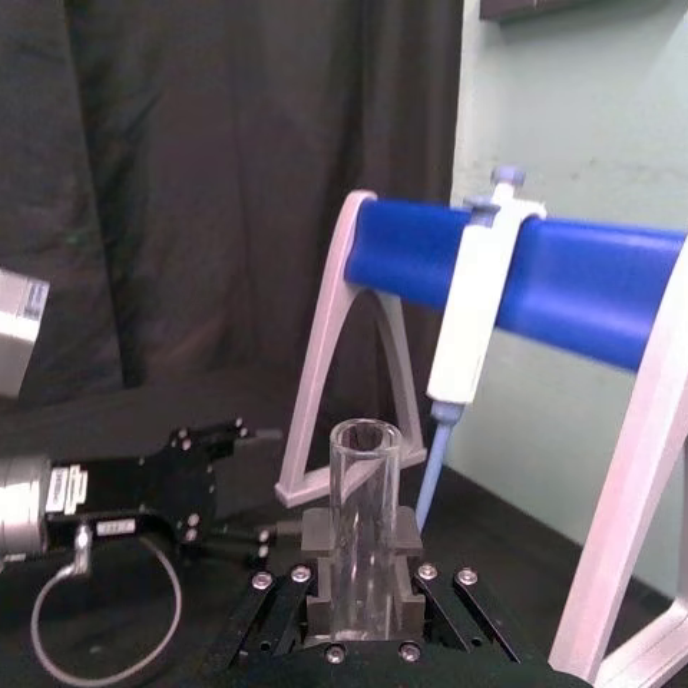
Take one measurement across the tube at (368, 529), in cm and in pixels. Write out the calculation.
Real size ~ 1.5 cm
Endpoints: (333, 529), (395, 530)
Size in pixels = sqrt((395 - 333)**2 + (530 - 529)**2) = 62 px
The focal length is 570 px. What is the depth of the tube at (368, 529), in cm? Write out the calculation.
Depth = focal length * real size / size in pixels = 570 * 1.5 / 62 = 13.8 cm
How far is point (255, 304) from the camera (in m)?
0.837
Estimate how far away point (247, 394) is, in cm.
75.4
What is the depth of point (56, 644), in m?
0.372
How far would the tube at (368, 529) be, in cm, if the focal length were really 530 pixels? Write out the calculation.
Depth = focal length * real size / size in pixels = 530 * 1.5 / 62 = 12.8 cm
